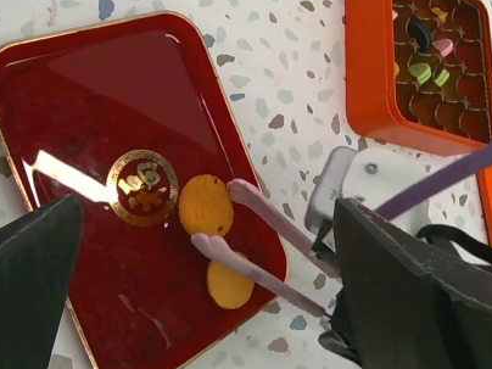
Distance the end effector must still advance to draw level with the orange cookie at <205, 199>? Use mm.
around 89mm

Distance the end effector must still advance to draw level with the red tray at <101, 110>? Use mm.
around 158mm

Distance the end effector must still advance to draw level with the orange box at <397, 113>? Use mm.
around 218mm

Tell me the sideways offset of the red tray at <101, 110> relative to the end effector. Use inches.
3.4in left

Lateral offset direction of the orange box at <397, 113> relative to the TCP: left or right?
right

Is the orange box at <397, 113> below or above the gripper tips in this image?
above

